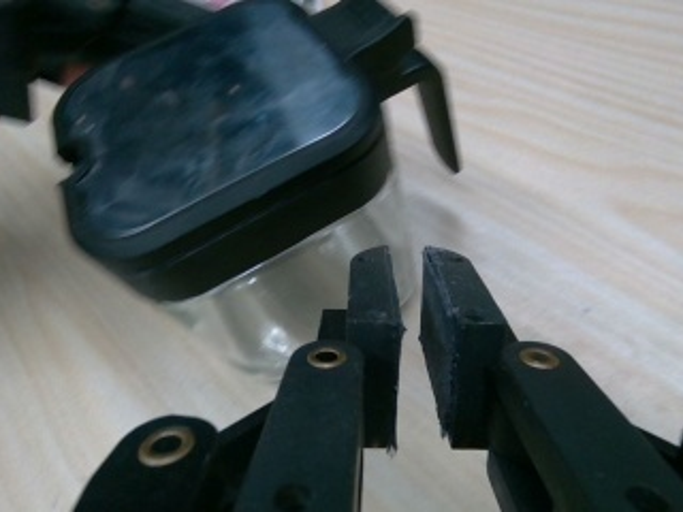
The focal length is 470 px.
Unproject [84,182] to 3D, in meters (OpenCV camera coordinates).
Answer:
(-0.056, -0.016, 0.104)

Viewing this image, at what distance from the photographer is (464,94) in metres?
0.217

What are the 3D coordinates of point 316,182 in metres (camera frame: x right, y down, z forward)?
(-0.005, -0.015, 0.097)

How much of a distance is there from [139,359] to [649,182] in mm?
206

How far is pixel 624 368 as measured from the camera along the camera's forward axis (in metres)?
0.139

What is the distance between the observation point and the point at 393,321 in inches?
2.94

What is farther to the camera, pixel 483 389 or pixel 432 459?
pixel 432 459

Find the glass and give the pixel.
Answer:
(280, 310)

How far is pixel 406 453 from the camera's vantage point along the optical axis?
0.140 m

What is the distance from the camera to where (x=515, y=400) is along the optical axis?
64mm

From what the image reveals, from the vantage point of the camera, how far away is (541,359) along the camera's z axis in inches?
2.77

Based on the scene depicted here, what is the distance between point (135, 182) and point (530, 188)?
0.473ft

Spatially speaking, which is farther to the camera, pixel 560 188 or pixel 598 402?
pixel 560 188

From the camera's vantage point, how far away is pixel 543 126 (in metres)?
0.196

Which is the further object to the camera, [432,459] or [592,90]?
[592,90]

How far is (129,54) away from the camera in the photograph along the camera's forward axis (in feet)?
0.334

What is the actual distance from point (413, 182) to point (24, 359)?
6.79 inches

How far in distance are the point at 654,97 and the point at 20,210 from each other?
304 millimetres
